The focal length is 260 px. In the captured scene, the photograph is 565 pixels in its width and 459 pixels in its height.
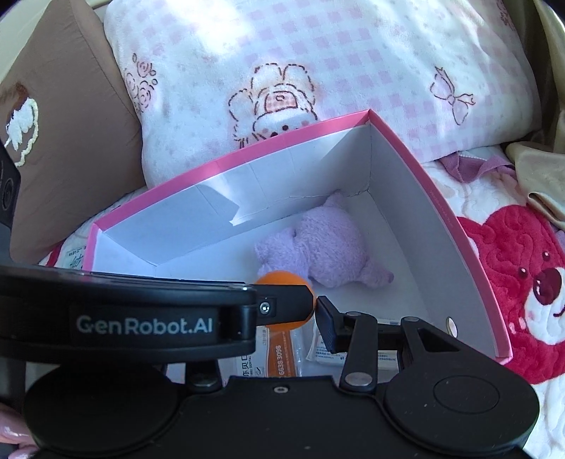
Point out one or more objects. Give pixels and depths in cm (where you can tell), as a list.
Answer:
- pink checked pillow [318,71]: 23.0 cm
- purple plush toy [325,247]: 21.5 cm
- red bear quilt [523,282]
- sponge [283,279]
- brown cushion [64,124]

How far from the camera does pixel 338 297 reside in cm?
22.3

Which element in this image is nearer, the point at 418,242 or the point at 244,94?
the point at 418,242

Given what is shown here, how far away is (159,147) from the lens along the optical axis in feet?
0.857

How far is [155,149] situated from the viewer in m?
0.264

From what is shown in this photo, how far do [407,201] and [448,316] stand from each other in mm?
94

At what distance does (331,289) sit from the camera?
22.7cm

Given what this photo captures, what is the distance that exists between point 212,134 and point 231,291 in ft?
0.760

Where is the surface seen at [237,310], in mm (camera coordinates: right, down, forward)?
(-11, 18, 67)

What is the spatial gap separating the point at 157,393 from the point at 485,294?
150 millimetres

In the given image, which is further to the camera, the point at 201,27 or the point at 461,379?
the point at 201,27

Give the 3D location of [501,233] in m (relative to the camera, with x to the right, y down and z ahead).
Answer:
(0.236, -0.012, 0.206)

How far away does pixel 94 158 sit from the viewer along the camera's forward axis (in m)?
0.294

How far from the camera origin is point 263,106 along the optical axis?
241mm

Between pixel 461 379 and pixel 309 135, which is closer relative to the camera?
pixel 461 379

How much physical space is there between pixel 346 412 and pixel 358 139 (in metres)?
0.211

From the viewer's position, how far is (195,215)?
0.808 ft

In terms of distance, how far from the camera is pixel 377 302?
0.710 feet
